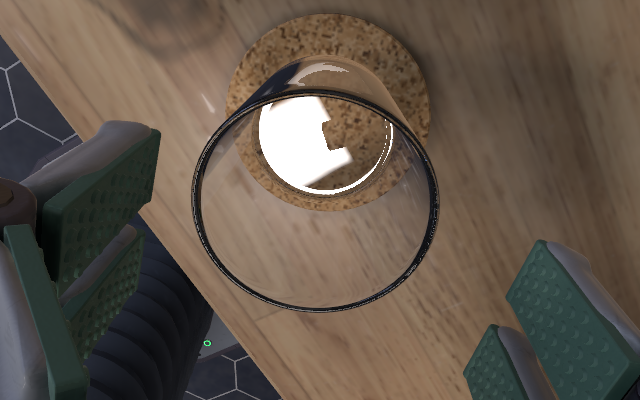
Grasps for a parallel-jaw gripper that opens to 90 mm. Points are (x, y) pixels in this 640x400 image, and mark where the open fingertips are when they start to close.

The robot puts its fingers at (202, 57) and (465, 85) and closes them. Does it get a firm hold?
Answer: No

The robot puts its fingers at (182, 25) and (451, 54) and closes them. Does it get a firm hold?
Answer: No

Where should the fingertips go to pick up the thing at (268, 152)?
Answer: [[235, 139], [416, 106]]

